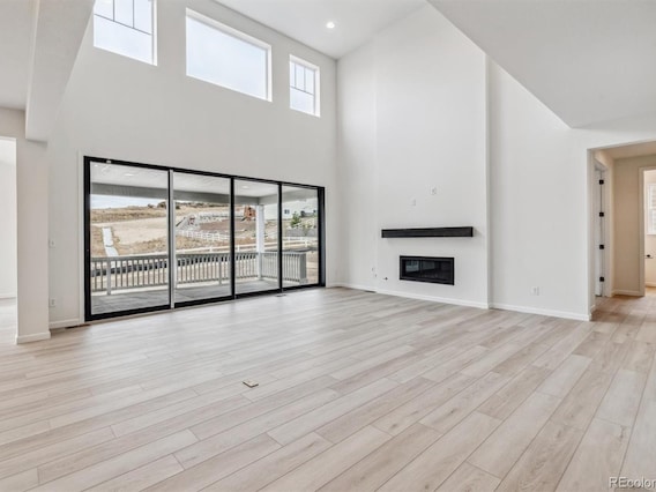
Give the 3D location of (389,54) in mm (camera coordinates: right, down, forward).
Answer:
(1204, -3755, 6718)

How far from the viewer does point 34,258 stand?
147 inches

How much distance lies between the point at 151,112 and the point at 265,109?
7.09 feet

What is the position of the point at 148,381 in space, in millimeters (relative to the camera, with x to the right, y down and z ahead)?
(-1452, 1096, 2677)

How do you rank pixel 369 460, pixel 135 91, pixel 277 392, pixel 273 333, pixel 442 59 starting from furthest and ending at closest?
pixel 442 59
pixel 135 91
pixel 273 333
pixel 277 392
pixel 369 460

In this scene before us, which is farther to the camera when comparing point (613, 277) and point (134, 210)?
point (613, 277)

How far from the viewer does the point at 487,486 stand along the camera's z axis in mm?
1591

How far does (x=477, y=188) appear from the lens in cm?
559

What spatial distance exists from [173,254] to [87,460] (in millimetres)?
3940

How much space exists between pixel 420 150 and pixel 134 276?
582cm

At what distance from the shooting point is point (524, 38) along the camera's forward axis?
2562 millimetres

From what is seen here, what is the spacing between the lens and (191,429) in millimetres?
2017

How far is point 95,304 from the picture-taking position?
4.91 m

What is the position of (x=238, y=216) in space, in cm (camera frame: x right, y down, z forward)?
(-172, -56, 641)

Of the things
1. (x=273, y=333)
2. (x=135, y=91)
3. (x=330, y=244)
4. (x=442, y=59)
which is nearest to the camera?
(x=273, y=333)

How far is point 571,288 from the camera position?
488cm

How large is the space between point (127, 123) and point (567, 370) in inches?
238

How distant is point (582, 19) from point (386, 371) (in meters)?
2.91

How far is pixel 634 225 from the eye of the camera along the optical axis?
6672 millimetres

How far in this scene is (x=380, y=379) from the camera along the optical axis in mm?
2756

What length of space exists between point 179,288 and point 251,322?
3023 mm

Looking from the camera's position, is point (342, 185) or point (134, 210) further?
point (342, 185)

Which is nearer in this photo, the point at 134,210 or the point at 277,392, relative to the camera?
the point at 277,392
